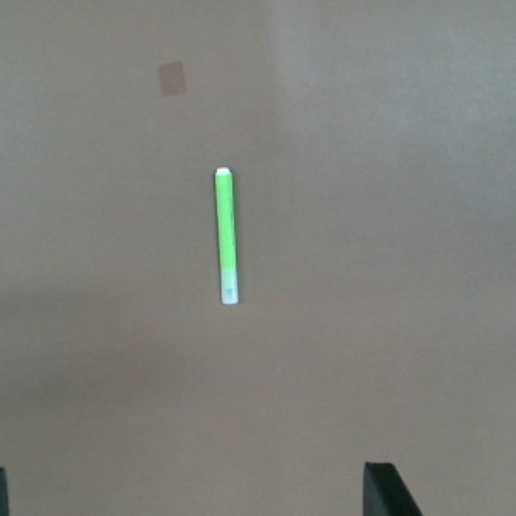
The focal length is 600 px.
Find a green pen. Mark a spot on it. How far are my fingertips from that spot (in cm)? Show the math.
Where the fingertips would meet: pixel (188, 475), depth ≈ 16.4 cm
Green pen: pixel (223, 175), depth ≈ 58.0 cm
Forward = object depth − fingertip depth = 58.0 − 16.4 = 41.6 cm
Right of the fingertips ≈ 0.8 cm
Down from the fingertips ≈ -13.2 cm
Distance = √(forward² + right² + down²) = √(41.6² + 0.8² + (-13.2)²) = 43.7 cm
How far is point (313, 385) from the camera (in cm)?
60.7
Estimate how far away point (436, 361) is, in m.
0.601
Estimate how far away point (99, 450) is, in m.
0.621
